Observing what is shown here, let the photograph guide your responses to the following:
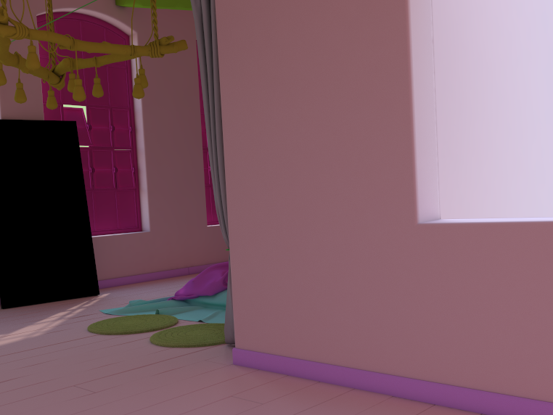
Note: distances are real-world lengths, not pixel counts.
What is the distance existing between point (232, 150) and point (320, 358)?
1433 mm

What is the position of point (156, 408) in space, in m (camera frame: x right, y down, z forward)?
(-0.65, 1.08, 3.41)

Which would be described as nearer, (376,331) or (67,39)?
(376,331)

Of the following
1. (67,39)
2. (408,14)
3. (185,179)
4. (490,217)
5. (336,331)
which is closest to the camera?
(408,14)

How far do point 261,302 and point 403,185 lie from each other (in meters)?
1.27

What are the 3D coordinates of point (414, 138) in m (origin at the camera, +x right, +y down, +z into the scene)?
(0.70, -0.35, 3.29)

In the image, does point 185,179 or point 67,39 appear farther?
point 185,179

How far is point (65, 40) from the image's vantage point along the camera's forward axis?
5043 millimetres

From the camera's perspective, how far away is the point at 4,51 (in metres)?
5.18

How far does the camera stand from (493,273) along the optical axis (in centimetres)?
302

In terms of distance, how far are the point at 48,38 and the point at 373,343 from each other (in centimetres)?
334

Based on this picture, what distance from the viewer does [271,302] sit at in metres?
4.01

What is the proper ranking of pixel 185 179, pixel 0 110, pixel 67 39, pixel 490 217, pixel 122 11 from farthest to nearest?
pixel 185 179, pixel 122 11, pixel 0 110, pixel 67 39, pixel 490 217

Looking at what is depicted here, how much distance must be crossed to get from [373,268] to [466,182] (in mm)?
863

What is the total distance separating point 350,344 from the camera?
3611mm

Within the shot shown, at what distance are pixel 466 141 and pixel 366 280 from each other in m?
1.08

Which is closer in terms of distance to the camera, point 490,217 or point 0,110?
point 490,217

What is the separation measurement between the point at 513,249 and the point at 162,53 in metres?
3.73

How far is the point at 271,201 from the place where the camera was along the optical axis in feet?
13.0

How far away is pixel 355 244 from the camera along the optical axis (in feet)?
11.7

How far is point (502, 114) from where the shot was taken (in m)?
4.26

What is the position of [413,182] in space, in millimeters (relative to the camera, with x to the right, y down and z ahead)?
(698, -127, 3293)

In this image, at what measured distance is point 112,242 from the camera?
345 inches
